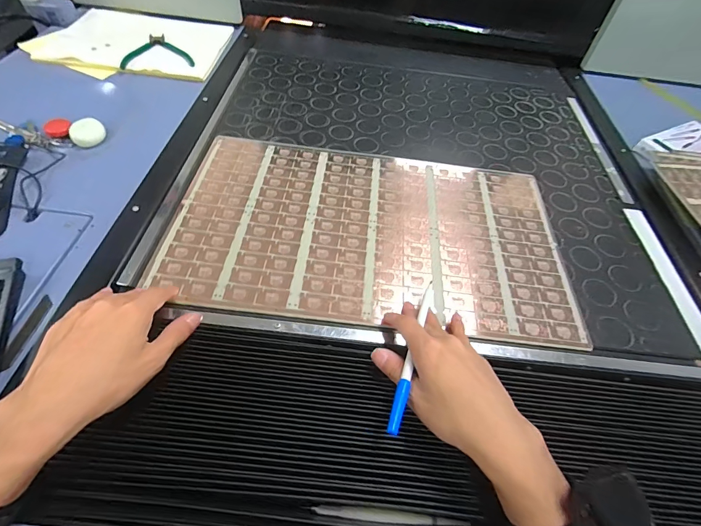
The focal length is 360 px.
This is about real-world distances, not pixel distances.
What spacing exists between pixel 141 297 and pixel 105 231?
18.9cm

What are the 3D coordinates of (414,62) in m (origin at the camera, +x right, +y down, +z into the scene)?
(0.142, -0.447, 0.795)

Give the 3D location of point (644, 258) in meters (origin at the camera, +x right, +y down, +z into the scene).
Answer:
(0.402, -0.005, 0.487)

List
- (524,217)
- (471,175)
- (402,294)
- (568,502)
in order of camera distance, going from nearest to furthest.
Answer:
(568,502) → (402,294) → (524,217) → (471,175)

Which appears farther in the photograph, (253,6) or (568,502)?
(253,6)

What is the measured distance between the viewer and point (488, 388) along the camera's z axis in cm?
29.1

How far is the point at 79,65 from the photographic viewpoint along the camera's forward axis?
2.143 feet

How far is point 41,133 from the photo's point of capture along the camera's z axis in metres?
0.57

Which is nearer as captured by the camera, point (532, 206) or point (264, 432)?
point (264, 432)

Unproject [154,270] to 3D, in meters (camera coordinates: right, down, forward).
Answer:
(-0.228, 0.009, 0.415)

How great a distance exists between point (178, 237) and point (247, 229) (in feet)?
0.28

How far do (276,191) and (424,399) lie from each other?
1.134 feet

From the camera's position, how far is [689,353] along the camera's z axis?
411mm

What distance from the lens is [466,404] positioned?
0.28 m

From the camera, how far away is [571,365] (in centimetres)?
38.3

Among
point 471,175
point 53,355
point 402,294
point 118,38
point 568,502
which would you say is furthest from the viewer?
point 118,38

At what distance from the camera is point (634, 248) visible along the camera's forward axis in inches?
19.58

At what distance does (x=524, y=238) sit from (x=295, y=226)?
31.5 cm

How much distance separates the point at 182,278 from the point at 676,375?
57.1cm

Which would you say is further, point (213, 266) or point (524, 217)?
point (524, 217)

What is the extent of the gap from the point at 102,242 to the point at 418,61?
72.0 centimetres

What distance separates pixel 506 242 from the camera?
48.8 centimetres

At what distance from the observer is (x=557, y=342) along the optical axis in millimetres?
399
